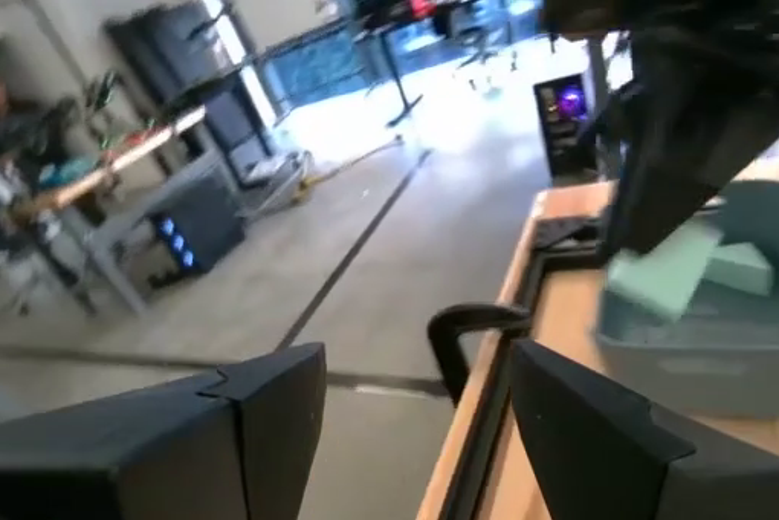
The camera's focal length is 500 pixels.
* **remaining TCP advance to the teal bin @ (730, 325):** 0.263 m
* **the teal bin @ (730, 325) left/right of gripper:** Right
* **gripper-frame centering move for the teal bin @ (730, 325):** Right 0.281 m / down 0.116 m
